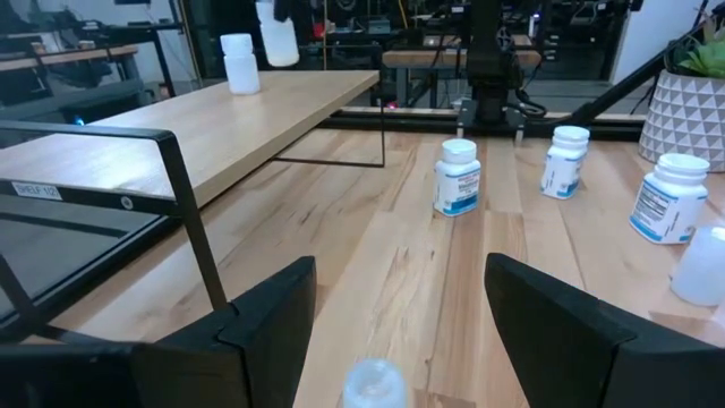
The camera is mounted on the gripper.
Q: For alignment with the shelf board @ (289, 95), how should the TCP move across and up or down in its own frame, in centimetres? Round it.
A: 9 cm to the left, 3 cm up
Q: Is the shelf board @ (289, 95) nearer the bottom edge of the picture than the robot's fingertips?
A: no
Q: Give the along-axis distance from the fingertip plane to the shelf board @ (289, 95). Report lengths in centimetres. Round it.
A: 32 cm
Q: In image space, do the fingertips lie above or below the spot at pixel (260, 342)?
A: above
